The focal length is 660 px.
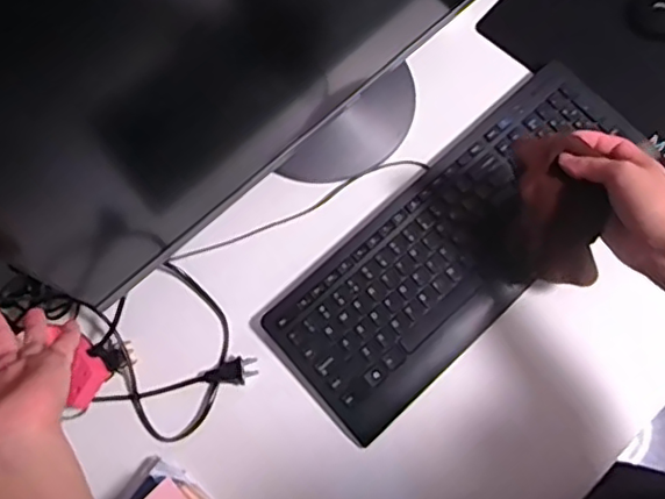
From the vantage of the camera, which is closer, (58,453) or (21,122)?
(58,453)

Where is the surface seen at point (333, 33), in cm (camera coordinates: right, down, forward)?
(0.0, -24.5, 72.1)

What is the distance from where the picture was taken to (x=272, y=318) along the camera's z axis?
2.095 feet

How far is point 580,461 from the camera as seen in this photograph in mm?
628

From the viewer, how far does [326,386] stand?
630 millimetres

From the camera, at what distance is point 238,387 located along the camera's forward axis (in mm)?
634

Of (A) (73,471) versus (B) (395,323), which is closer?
(A) (73,471)

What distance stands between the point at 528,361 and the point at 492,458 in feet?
0.315

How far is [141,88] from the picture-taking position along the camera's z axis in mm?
683

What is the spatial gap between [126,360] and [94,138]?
22.3 cm

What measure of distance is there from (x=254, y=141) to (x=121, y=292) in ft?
0.717

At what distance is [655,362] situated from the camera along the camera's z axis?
0.628m

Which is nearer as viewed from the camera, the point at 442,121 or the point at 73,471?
the point at 73,471

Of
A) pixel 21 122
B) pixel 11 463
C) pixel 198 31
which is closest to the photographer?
pixel 11 463

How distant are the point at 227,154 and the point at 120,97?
0.132m

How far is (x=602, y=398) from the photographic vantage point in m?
0.637

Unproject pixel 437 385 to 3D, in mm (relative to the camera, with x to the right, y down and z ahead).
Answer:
(100, 127, 643)

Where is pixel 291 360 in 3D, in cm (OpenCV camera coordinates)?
(-3.9, 10.2, 63.9)

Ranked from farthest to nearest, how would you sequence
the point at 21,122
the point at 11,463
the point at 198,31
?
1. the point at 198,31
2. the point at 21,122
3. the point at 11,463

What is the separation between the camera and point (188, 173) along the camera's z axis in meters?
0.728

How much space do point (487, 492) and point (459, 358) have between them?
0.117m

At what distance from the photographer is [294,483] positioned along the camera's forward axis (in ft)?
2.019

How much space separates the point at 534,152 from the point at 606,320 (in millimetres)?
204
